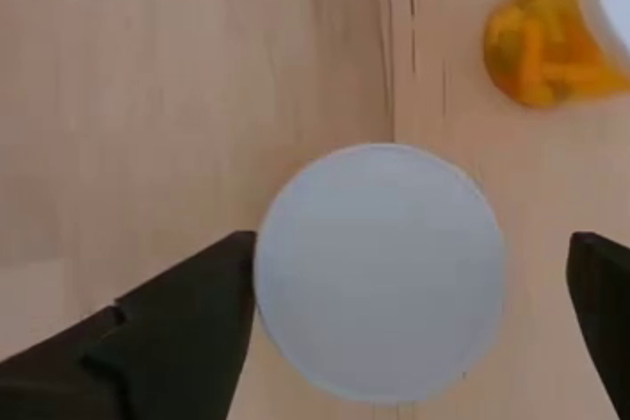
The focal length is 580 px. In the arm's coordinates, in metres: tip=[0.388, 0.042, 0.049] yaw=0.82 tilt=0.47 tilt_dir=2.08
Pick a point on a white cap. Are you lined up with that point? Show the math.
White cap: pixel (379, 248)
Spot straight below the gripper: (423, 251)
Offset right in the image: about -0.010 m
Offset up in the image: about 0.002 m
Image right, in the arm's axes = (cos(yaw), sin(yaw)) = (cos(0.82), sin(0.82)) = (0.682, 0.731)
Image up, in the arm's axes = (-sin(yaw), cos(yaw)) = (-0.731, 0.682)
Move = offset right * image right + offset up * image up = -0.010 * (0.682, 0.731) + 0.002 * (-0.731, 0.682) = (-0.008, -0.006) m
Target = tip + move = (0.388, 0.042) + (-0.008, -0.006) = (0.380, 0.036) m
Length of the move = sqrt((-0.008)^2 + (-0.006)^2) = 0.010 m
Lined up (within 0.02 m)? 0.010 < 0.02, so yes
